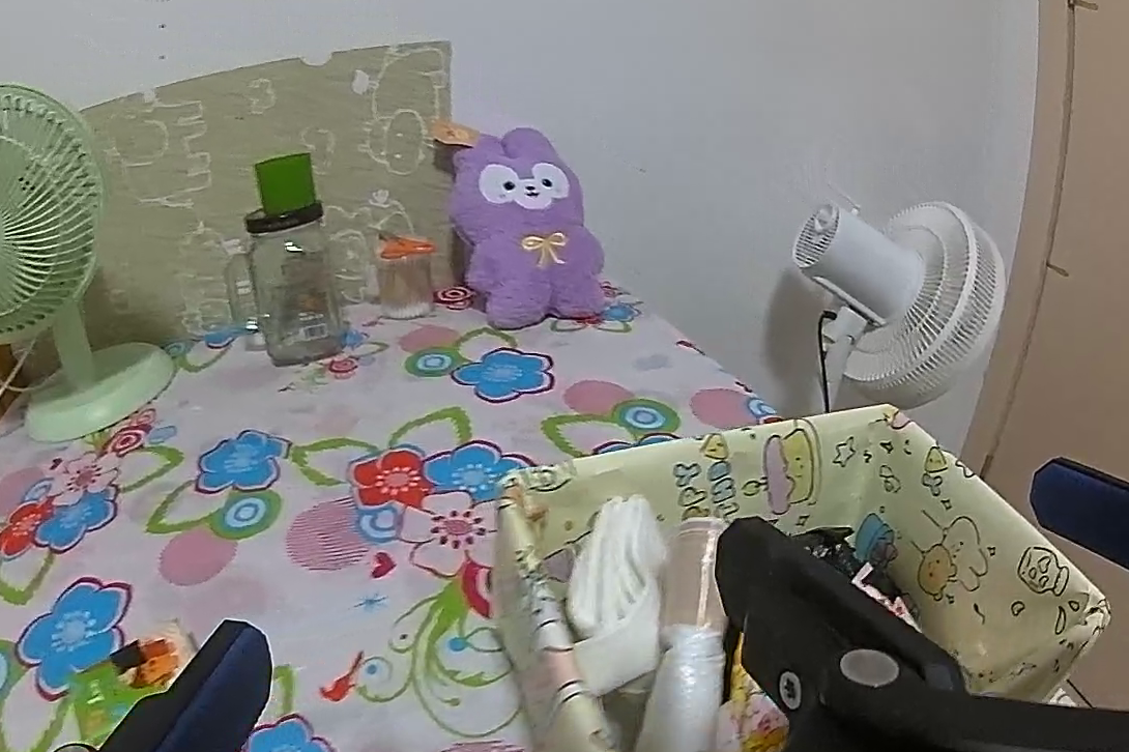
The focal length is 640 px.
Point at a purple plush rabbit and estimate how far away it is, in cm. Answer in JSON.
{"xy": [524, 238], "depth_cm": 57.5}
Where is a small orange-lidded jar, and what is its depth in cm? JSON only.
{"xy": [406, 275], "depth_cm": 60.5}
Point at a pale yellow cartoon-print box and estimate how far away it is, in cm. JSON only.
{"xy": [938, 488], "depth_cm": 23.6}
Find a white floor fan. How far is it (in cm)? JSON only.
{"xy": [897, 300], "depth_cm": 67.4}
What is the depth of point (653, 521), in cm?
22.8
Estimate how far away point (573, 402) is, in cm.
47.3
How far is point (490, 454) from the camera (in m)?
0.421
